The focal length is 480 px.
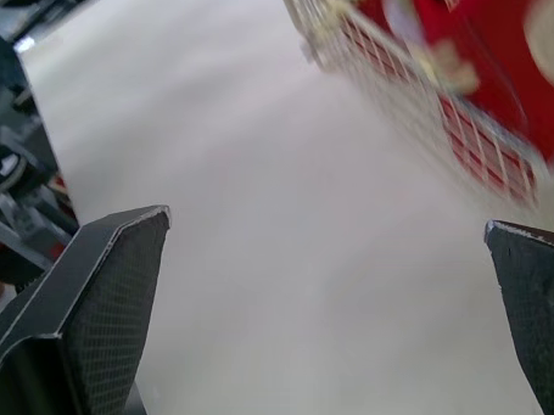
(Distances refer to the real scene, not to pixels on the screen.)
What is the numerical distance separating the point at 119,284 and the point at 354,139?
0.241 metres

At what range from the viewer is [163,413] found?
0.252 m

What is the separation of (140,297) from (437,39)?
0.109 meters

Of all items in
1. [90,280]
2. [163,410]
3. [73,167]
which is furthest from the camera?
[73,167]

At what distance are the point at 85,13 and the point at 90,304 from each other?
0.671 meters

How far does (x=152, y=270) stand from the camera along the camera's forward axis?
9.3 centimetres

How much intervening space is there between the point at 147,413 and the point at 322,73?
9.82 inches

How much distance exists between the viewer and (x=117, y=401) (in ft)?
0.241

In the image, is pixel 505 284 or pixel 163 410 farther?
pixel 163 410

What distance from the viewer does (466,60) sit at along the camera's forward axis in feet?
0.456

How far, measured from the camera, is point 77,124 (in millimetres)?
465

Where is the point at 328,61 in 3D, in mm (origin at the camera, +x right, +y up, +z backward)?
(38, 109, -352)

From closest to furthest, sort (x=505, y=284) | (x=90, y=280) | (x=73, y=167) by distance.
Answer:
(x=90, y=280) → (x=505, y=284) → (x=73, y=167)

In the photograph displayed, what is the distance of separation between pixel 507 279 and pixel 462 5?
78 mm

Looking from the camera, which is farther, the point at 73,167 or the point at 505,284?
the point at 73,167

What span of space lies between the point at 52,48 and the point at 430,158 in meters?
0.537

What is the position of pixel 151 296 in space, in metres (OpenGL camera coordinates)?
(-0.024, -0.017, -0.092)

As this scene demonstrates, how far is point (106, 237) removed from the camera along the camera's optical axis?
0.242 ft

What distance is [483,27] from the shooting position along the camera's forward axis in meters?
0.128

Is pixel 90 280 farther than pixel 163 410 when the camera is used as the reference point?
No

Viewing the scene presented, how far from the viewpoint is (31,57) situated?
62.7 centimetres

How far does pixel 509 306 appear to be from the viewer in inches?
3.53

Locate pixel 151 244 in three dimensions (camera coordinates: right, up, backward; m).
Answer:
(-0.024, -0.007, -0.091)
